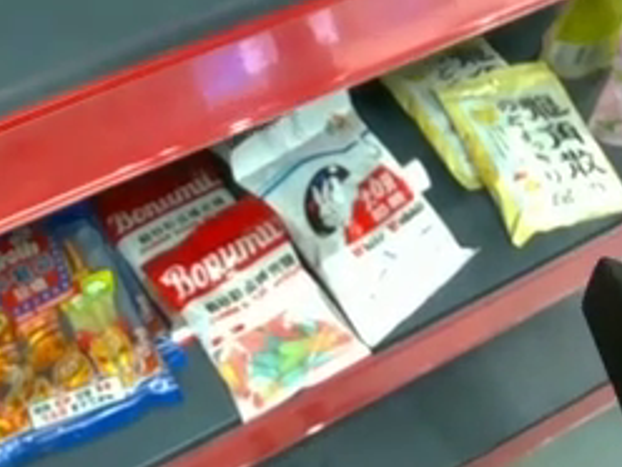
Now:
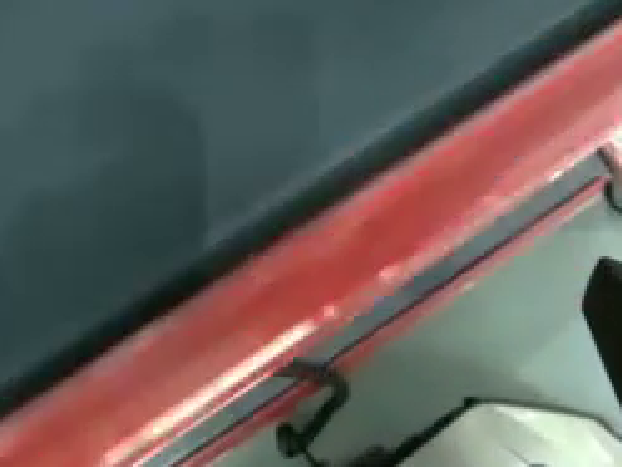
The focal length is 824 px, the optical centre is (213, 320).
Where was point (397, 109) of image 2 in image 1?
out of view
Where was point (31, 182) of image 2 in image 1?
out of view
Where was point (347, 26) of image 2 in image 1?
out of view
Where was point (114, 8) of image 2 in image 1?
out of view
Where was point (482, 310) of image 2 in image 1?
out of view
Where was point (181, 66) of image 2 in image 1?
out of view
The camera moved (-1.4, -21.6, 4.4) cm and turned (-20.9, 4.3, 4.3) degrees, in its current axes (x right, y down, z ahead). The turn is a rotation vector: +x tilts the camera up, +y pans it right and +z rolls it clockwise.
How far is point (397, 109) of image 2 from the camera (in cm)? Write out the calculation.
Same point in image 1: out of view, so can't triangulate
Depth by eye ~ 21.6 cm
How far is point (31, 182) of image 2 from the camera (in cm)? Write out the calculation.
Same point in image 1: out of view, so can't triangulate
Depth by eye ~ 21.2 cm
